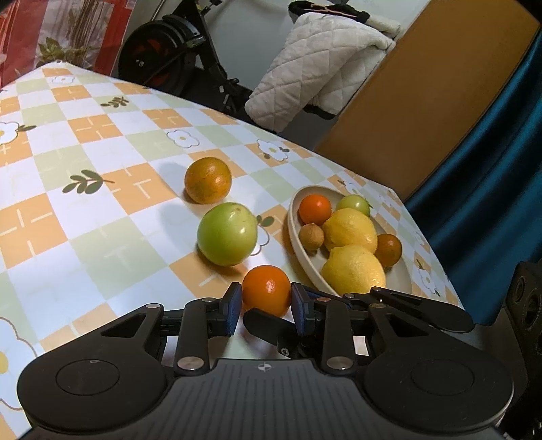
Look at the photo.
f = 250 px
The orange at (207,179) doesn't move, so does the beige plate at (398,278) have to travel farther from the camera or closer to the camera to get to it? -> Closer.
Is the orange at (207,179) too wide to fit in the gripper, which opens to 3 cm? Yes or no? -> Yes.
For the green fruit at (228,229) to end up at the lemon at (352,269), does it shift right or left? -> Right.
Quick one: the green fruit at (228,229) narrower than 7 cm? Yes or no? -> Yes.
